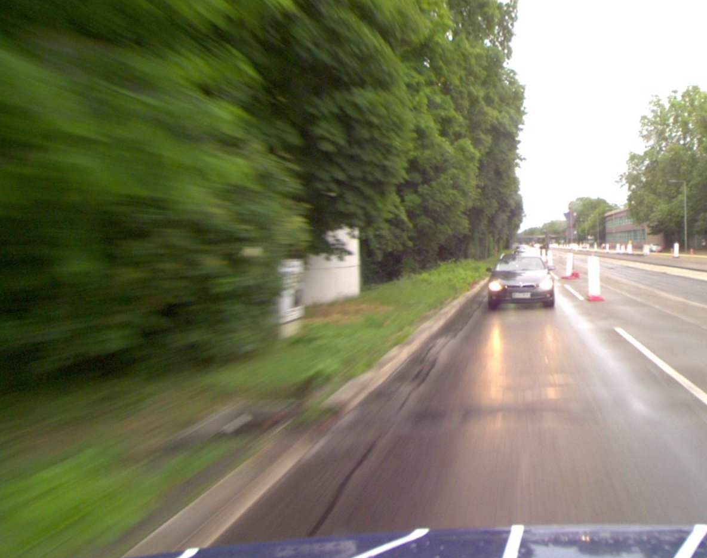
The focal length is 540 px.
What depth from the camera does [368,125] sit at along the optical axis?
10.7 meters

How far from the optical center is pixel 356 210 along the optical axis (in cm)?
1218

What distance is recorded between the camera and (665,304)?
13.9 m

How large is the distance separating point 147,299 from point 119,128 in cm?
211

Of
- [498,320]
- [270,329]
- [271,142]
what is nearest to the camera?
[270,329]

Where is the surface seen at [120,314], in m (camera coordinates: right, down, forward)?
(-2.13, 0.33, 6.33)

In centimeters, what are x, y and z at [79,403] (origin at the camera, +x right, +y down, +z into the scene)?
(-289, 139, 747)

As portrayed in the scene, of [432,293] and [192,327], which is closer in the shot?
[192,327]

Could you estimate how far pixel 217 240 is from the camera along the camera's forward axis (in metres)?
6.80

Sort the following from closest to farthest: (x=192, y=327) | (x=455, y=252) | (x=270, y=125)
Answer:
(x=192, y=327) → (x=270, y=125) → (x=455, y=252)

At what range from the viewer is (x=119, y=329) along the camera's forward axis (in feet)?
21.4

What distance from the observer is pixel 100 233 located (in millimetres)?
6573

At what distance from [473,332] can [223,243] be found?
6.09 metres

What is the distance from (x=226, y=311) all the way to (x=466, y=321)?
7.04m

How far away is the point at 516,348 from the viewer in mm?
8880

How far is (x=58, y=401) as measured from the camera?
303 inches

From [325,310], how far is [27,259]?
34.4ft

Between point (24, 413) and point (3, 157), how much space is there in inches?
121

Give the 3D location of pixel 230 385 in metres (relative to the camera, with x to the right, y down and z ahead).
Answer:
(-1.30, 1.25, 7.25)

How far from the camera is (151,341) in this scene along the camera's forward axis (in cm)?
800

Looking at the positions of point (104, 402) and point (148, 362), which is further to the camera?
point (148, 362)

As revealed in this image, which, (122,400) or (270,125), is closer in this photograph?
(122,400)

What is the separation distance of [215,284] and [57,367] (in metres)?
2.12
